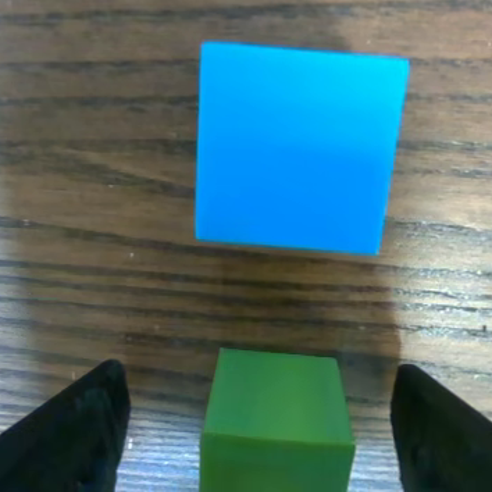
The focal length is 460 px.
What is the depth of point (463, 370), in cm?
10.0
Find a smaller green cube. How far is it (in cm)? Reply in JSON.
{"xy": [277, 435], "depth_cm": 7.6}
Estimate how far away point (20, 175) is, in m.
0.09
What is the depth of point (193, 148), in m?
0.09
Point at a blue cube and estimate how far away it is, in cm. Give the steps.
Location: (298, 107)
Edge pixels: (289, 246), (306, 50)
Span in pixels = √((306 - 289)² + (246 - 50)²) = 197 px
Real span ≈ 2.5 cm
Distance = focal length · real span / span in pixels = 460 · 2.5 / 197 = 5.8 cm
